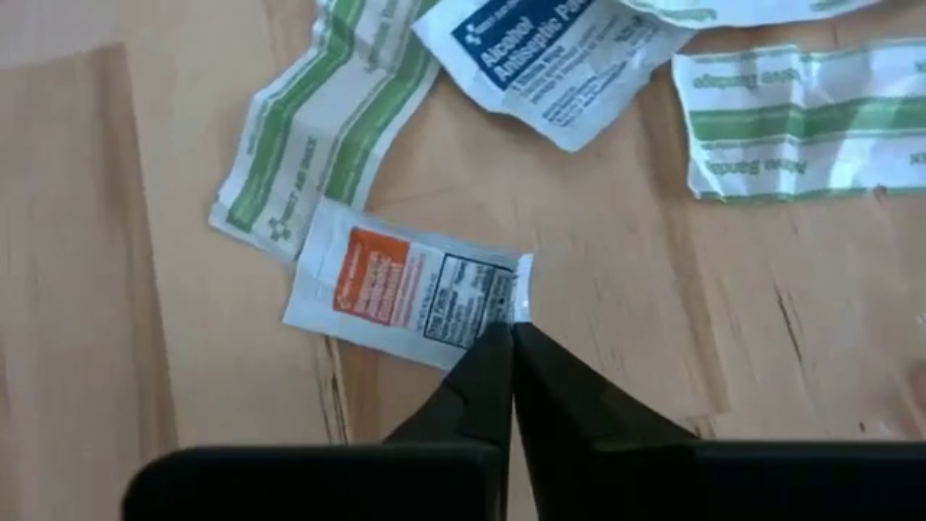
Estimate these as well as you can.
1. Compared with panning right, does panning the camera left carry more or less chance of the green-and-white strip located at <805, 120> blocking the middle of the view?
Less
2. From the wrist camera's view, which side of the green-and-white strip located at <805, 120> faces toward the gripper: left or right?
Left
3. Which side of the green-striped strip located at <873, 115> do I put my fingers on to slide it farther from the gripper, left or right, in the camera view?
Left
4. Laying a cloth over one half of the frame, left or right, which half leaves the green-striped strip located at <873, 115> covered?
Right
